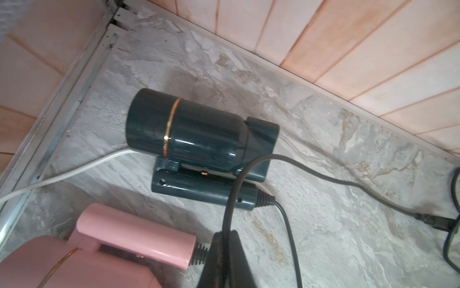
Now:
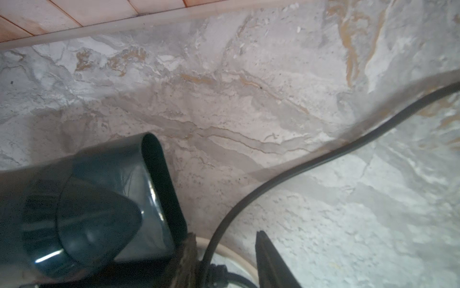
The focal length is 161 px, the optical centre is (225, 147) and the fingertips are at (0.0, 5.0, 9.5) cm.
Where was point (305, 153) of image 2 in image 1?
[315, 165]
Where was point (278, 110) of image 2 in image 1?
[311, 141]
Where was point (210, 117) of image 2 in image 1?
[281, 129]
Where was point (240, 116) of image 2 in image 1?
[294, 135]
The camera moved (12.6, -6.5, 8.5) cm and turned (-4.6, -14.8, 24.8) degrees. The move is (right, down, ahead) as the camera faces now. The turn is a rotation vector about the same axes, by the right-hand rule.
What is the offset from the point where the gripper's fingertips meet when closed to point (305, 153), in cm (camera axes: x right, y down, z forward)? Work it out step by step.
In image 1: (315, 165)
Lens distortion: small
Without the rotation = (315, 165) rotated by (4.6, 14.8, -24.8) degrees = (376, 97)
Parallax in x = 376 - 305 = 71 px
Pixels from centre = 376 - 225 = 151 px
Depth = (focal length × move right - pixels from centre × move ahead) / parallax = (161 × 12.6 - 151 × 8.5) / 71 = (2028.6 - 1283.5) / 71 = 745.1 / 71 = 10.5 cm
Right of the camera = (x - centre x) × depth / focal length = (305 - 225) × 10.5 / 161 = 5.2 cm
Down from the camera = (y - centre y) × depth / focal length = (153 - 147) × 10.5 / 161 = 0.4 cm
From the fingertips = (right, down, depth) - fingertips = (5.2, 0.4, 10.5) - (0.0, 5.0, 9.5) = (5.2, -4.6, 1.0) cm
Between the fingers? no
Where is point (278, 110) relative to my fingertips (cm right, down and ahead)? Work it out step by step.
In image 1: (311, 141)
Lens distortion: small
Without the rotation = (311, 141) rotated by (4.6, 14.8, -24.8) degrees = (359, 72)
Parallax in x = 359 - 278 = 81 px
Pixels from centre = 359 - 225 = 134 px
Depth = (focal length × move right - pixels from centre × move ahead) / parallax = (161 × 12.6 - 134 × 8.5) / 81 = (2028.6 - 1139) / 81 = 889.6 / 81 = 11.0 cm
Right of the camera = (x - centre x) × depth / focal length = (278 - 225) × 11.0 / 161 = 3.6 cm
Down from the camera = (y - centre y) × depth / focal length = (110 - 147) × 11.0 / 161 = -2.5 cm
From the fingertips = (right, down, depth) - fingertips = (3.6, -2.5, 11.0) - (0.0, 5.0, 9.5) = (3.6, -7.5, 1.5) cm
Between the fingers? no
